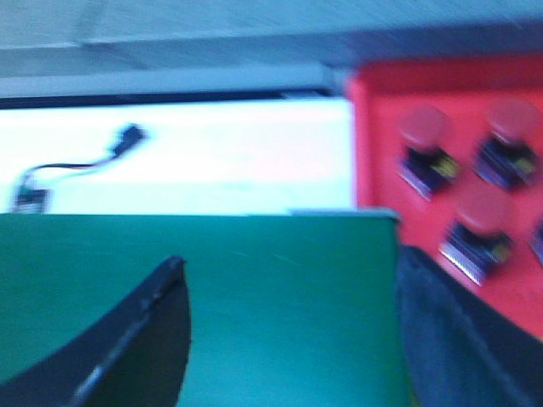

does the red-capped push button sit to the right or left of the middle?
right
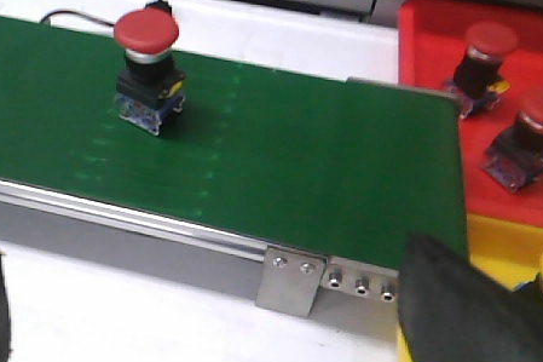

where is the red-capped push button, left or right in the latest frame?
left
